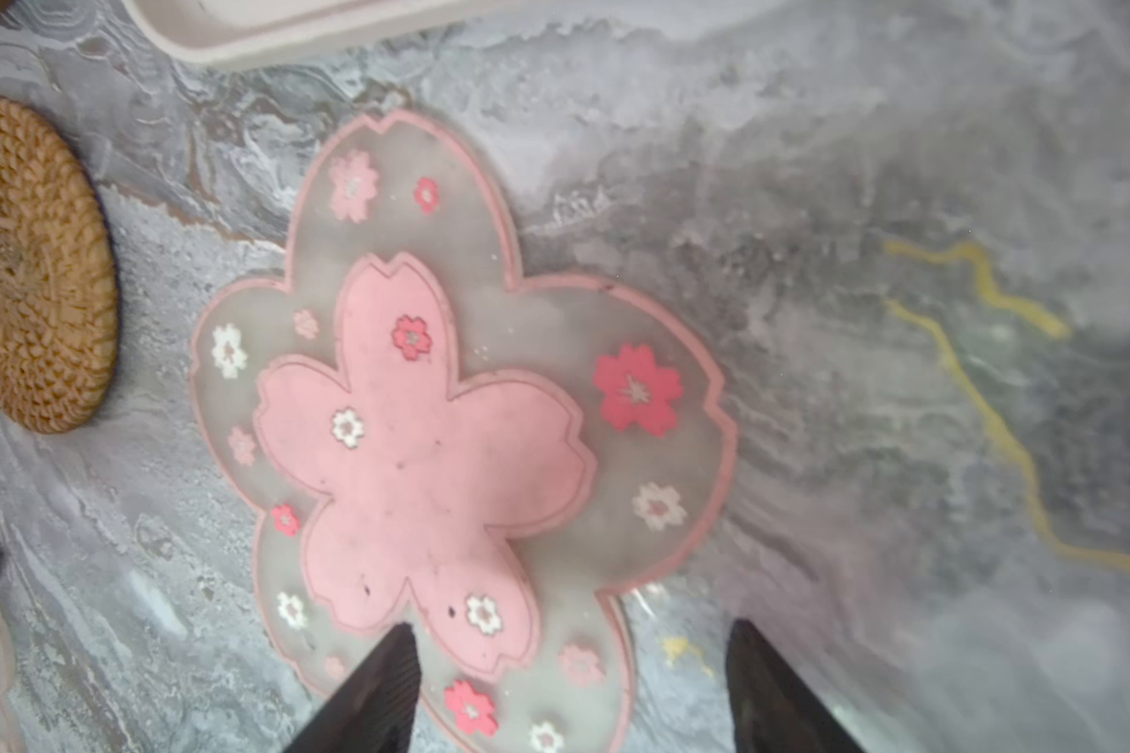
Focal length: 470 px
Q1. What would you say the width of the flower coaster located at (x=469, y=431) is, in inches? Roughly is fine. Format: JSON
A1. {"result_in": 5}

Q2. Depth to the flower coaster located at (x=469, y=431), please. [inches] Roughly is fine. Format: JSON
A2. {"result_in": 4}

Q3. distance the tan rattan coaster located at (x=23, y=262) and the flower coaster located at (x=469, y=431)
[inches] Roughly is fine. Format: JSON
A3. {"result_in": 7}

